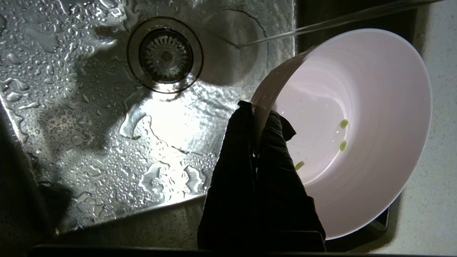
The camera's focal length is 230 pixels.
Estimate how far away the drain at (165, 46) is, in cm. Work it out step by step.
Real span ≈ 11.4 cm
Endpoints: (165, 17), (165, 92)
Apparent span = 92 - 17 = 75 px
Distance from the camera = focal length * real span / apparent span = 230 * 11.4 / 75 = 35.0 cm
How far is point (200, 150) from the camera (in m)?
0.428
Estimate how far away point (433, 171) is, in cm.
34.4
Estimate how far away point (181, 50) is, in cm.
37.4
